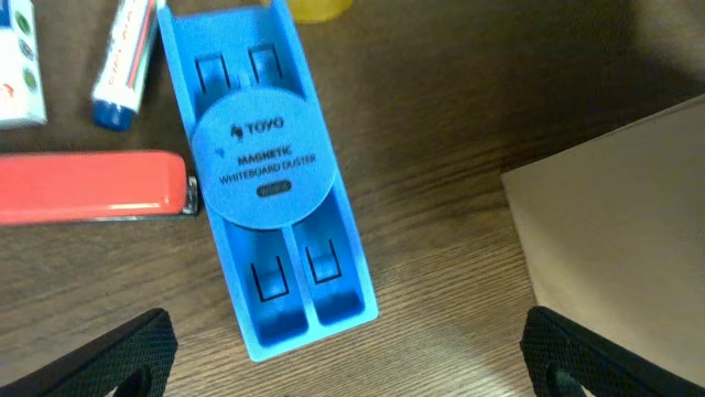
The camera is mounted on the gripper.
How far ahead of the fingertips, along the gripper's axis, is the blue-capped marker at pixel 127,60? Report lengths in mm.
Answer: roughly 79 millimetres
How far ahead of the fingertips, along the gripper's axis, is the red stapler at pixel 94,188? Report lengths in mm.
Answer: roughly 30 millimetres
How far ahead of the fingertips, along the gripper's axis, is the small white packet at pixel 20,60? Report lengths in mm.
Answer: roughly 71 millimetres
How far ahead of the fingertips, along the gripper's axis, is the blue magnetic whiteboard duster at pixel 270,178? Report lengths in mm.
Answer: roughly 53 millimetres
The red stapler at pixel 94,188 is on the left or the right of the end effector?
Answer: left
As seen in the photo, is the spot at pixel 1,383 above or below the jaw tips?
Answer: below
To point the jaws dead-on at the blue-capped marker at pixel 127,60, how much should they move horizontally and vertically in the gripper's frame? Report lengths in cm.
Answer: 8.9 centimetres to the left and 6.0 centimetres up
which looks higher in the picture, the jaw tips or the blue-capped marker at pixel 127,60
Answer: the blue-capped marker at pixel 127,60
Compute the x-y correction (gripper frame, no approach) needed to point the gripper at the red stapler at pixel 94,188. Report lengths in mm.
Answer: 80 millimetres to the left and 27 millimetres up
